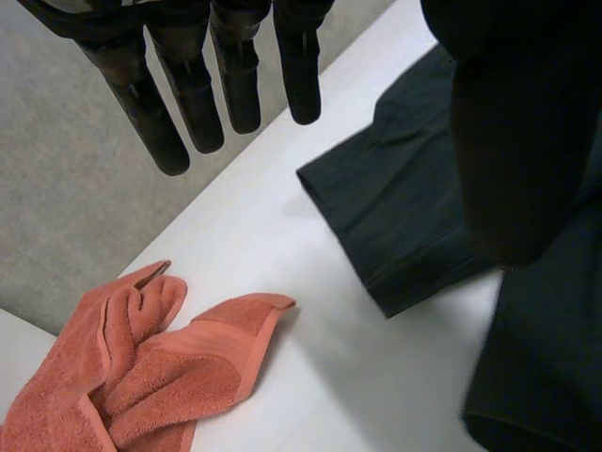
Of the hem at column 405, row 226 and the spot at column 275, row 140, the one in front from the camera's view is the hem at column 405, row 226.
